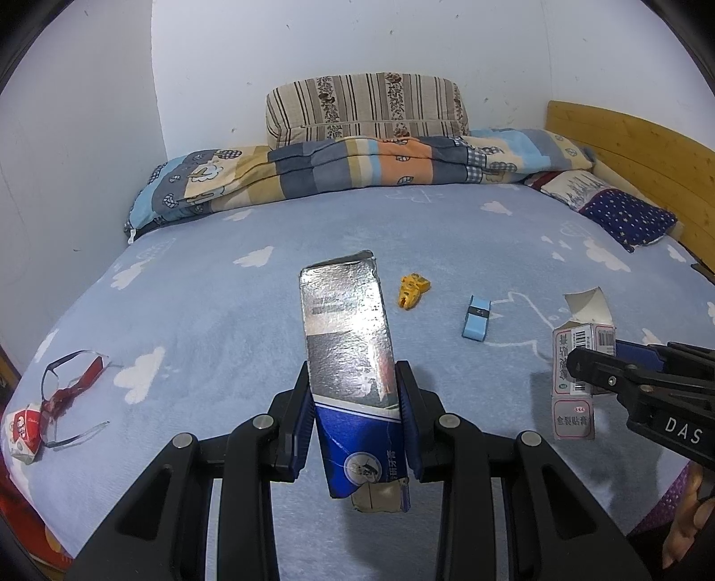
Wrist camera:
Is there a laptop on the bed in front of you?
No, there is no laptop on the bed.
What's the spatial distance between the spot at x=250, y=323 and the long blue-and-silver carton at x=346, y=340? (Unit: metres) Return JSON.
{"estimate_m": 0.264}
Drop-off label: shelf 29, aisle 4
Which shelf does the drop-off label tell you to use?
The label says to use shelf 29.
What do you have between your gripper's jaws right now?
I'm holding a long blue-and-silver carton.
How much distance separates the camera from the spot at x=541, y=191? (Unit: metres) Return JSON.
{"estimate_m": 0.744}
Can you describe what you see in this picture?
A black gripper holds a carton over a bed with a light blue cloud-patterned sheet, where a pair of glasses and a few small objects lie, with a folded quilt and pillows at the far side and another black gripper holding a box on the right.
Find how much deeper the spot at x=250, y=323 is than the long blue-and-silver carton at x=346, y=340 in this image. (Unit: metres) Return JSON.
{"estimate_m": 0.228}
